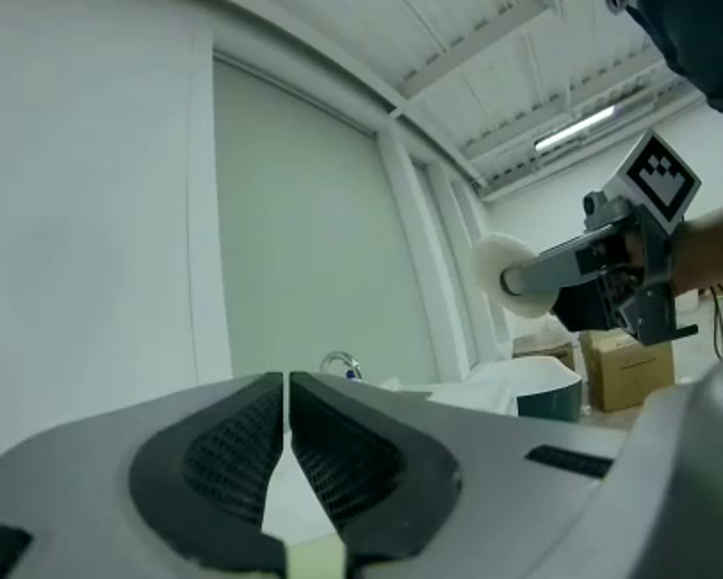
Okay, the spot at (430, 353) versus the spot at (497, 125): which one's closer to the camera?

The spot at (430, 353).

Give the depth of the spot at (64, 342) relative to the camera. Say it as you would aloud.

Thirty-three centimetres.

What's the distance between the spot at (241, 237) and the spot at (64, 342)? Say it as you would aloud.

Sixty-seven centimetres.

